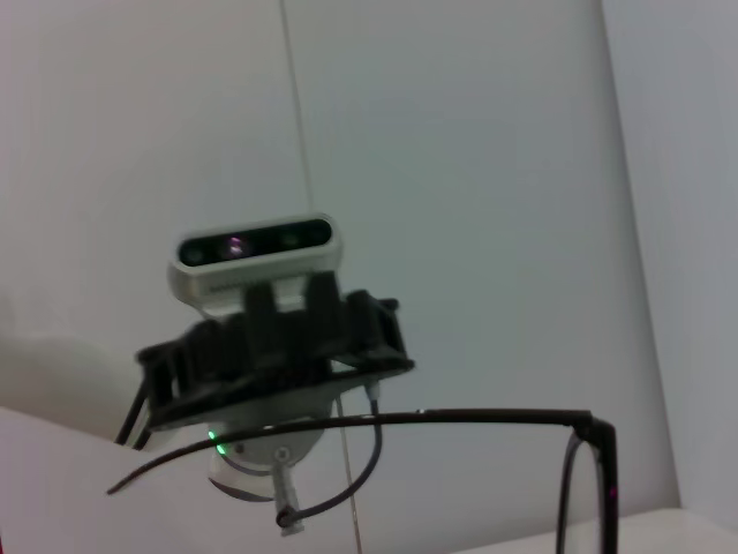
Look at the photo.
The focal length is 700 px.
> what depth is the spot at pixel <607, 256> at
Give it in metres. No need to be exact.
0.87
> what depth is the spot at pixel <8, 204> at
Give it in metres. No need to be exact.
0.75
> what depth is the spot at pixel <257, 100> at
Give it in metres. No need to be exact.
0.80
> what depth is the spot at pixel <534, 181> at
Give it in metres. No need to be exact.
0.85
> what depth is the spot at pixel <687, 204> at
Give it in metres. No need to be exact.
0.75
